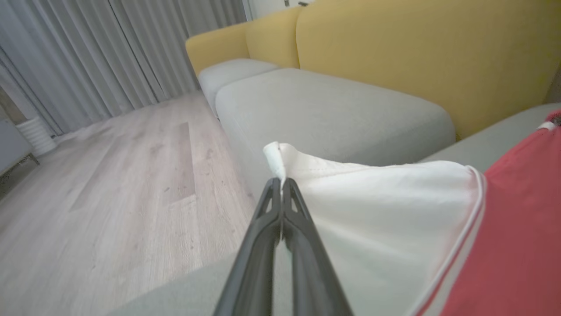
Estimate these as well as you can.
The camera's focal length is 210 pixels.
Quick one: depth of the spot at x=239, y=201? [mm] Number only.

940

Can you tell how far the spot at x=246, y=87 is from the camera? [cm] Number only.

107

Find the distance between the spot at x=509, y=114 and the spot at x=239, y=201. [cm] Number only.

94

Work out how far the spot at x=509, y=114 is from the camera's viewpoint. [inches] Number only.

21

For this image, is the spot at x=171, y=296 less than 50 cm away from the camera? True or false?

true

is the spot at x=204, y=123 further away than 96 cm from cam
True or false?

true

